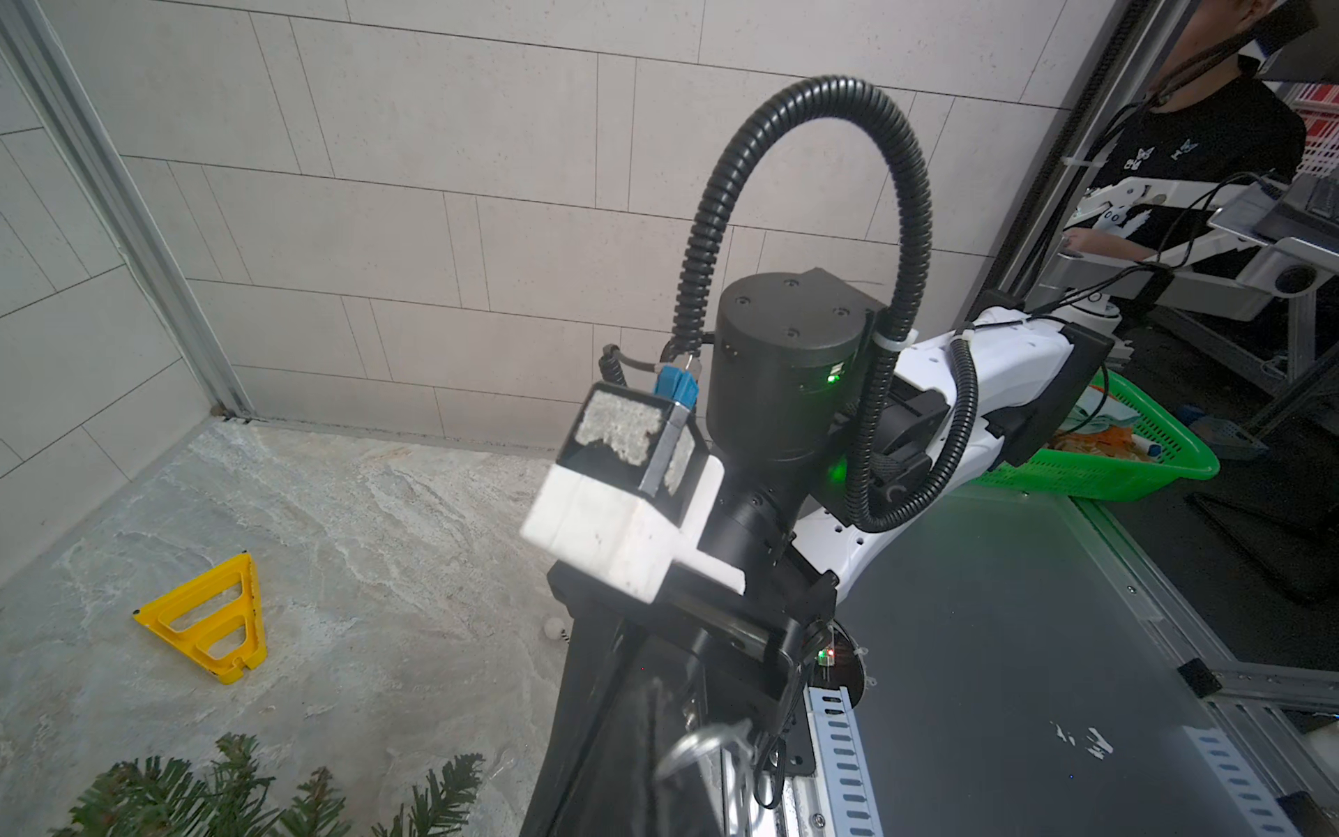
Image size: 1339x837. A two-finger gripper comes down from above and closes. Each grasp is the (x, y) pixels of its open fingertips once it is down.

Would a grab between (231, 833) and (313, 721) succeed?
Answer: Yes

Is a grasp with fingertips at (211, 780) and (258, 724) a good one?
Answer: Yes

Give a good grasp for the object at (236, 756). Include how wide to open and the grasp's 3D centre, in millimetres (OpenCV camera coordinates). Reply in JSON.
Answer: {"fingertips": [[227, 801], [282, 730]], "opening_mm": 32, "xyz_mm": [-207, 159, 244]}

